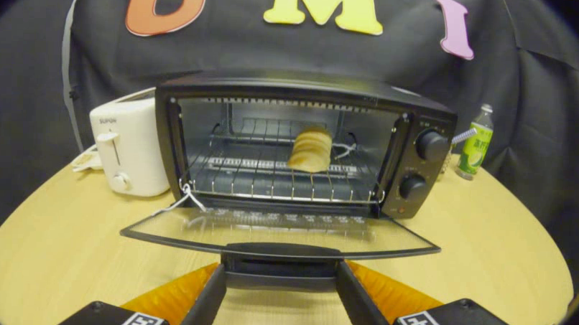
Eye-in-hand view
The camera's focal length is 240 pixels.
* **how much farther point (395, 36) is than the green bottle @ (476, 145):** 13.5 centimeters
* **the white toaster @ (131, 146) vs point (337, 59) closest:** the white toaster @ (131, 146)
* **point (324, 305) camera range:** 18.2 centimeters
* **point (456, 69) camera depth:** 58.1 centimeters
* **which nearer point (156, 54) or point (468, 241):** point (468, 241)
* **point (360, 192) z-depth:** 30.3 centimeters
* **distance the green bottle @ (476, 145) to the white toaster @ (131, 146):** 65.8 centimeters
